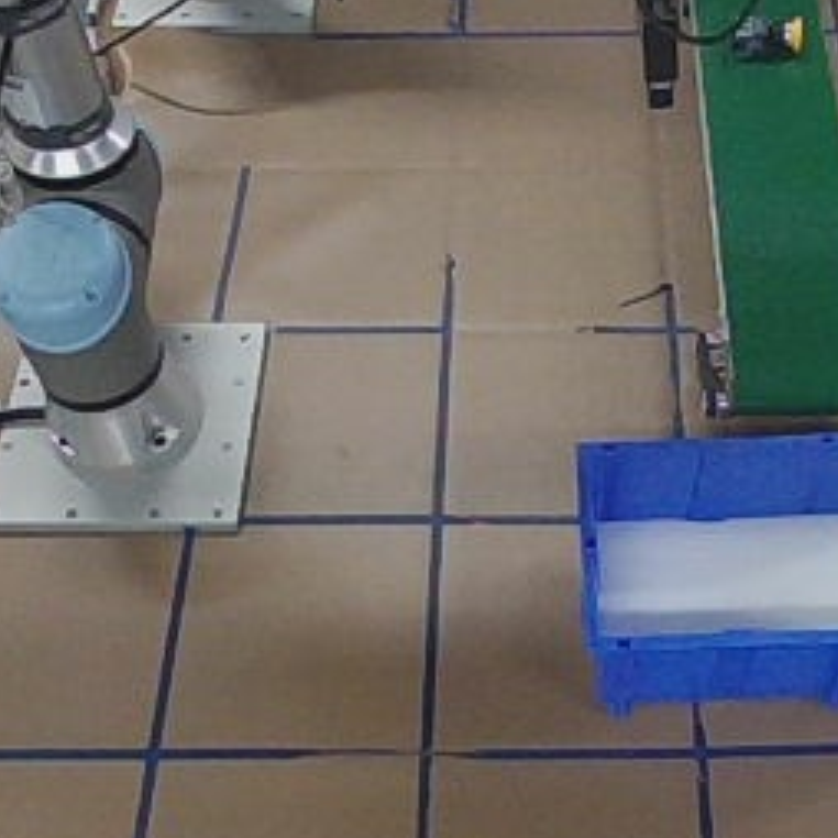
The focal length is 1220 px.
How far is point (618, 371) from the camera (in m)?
1.26
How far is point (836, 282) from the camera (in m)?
1.23
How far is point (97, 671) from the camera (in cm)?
110.4
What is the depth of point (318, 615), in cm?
113.2
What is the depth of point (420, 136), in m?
1.45
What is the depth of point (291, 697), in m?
1.09
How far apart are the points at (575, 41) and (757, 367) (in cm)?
60.5
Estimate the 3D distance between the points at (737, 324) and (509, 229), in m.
0.32
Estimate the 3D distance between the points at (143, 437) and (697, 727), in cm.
59.2
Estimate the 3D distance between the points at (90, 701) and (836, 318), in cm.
79.8
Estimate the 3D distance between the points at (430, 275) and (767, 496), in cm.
47.6
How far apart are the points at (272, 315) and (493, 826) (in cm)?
62.0
